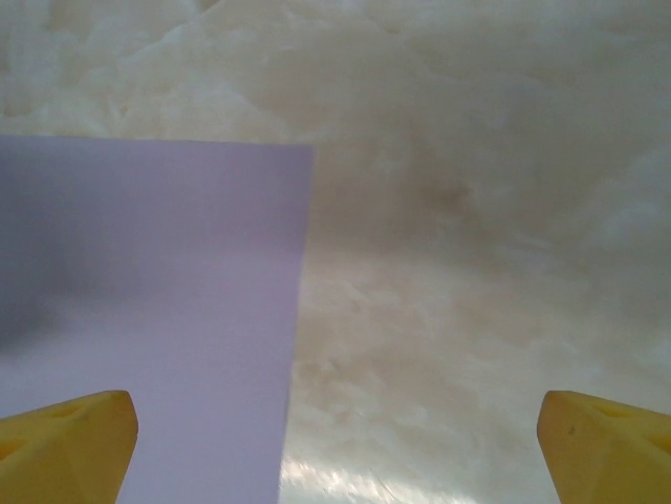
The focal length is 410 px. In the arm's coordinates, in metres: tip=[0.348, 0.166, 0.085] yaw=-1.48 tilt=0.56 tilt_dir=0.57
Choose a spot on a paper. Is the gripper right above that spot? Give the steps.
Paper: at (148, 303)
Spot straight below the gripper: (388, 352)
Error right in the picture: about -0.113 m
Error up in the picture: about 0.017 m
Picture right, in the arm's axes = (cos(yaw), sin(yaw)) = (cos(-1.48), sin(-1.48)) = (0.091, -0.996)
Picture up, in the arm's axes = (-sin(yaw), cos(yaw)) = (0.996, 0.091)
Move = error right * picture right + error up * picture up = -0.113 * (0.091, -0.996) + 0.017 * (0.996, 0.091) = (0.007, 0.114) m
Goal = tip + move = (0.348, 0.166) + (0.007, 0.114) = (0.355, 0.280) m
Length of the move = sqrt(0.007^2 + 0.114^2) = 0.114 m
Lined up (within 0.02 m)? 0.114 >= 0.02, so no
